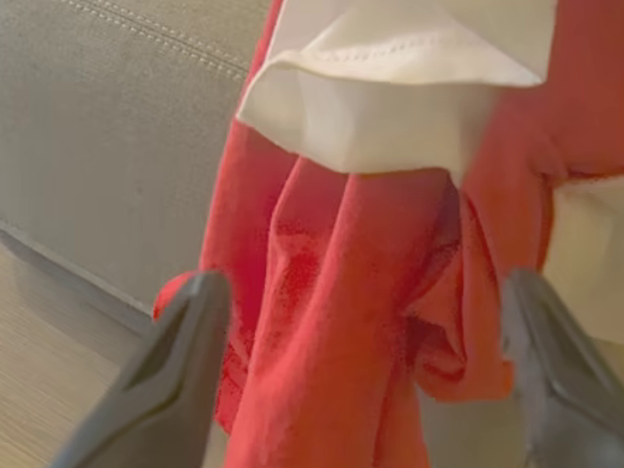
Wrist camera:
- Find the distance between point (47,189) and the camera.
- ~21.4 inches
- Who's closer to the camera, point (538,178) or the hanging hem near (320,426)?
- point (538,178)
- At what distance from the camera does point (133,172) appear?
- ~19.2 inches
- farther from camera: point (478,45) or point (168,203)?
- point (168,203)
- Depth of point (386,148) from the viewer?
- ~6.6 inches
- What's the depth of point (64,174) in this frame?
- ~20.6 inches
